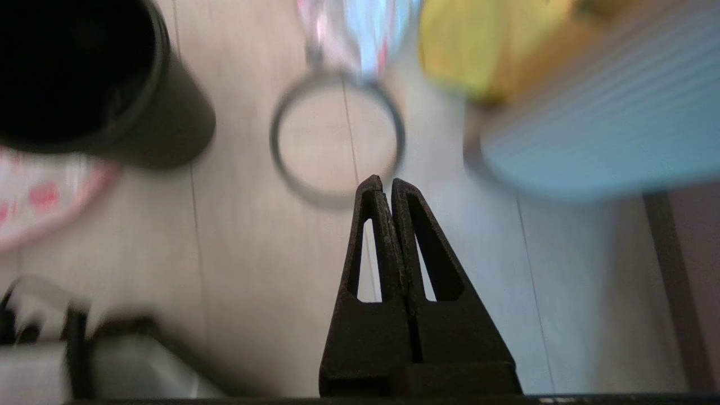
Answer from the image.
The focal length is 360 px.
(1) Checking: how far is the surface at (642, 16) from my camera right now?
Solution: The distance between the lens and the surface at (642, 16) is 0.300 m.
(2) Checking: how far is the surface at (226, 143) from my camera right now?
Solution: The distance between the lens and the surface at (226, 143) is 0.665 m.
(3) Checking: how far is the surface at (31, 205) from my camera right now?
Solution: The distance between the lens and the surface at (31, 205) is 0.578 m.
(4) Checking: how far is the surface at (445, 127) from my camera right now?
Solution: The distance between the lens and the surface at (445, 127) is 0.702 m.
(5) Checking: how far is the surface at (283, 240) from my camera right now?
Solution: The distance between the lens and the surface at (283, 240) is 0.662 m.
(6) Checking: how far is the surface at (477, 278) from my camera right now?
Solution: The distance between the lens and the surface at (477, 278) is 0.700 m.
